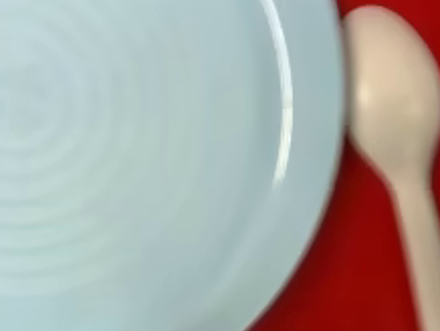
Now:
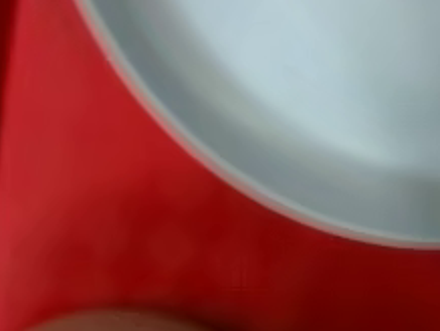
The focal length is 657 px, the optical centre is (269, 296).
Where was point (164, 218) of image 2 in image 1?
out of view
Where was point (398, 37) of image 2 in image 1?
[19, 258]
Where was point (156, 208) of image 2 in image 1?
out of view
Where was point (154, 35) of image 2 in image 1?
out of view
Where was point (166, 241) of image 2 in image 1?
out of view
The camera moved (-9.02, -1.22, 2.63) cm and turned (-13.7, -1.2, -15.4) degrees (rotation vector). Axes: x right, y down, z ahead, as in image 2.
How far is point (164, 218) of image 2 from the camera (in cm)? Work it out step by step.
In image 1: out of view, so can't triangulate
Depth ≈ 17.4 cm
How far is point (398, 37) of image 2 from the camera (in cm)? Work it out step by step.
In image 1: (19, 258)
Lens distortion: small
Without the rotation = (19, 258) rotated by (13.7, 1.2, 15.4) degrees = (63, 30)
Shift in x = 63 - 398 = -335 px
Pixels from centre = 63 - 269 = -206 px
Depth = (focal length · move right - pixels from centre · move ahead) / shift = (657 · (-9.02) - (-206) · 2.63) / (-335) = (-5926.14 - (-541.78)) / (-335) = -5384.36 / (-335) = 16.1 cm
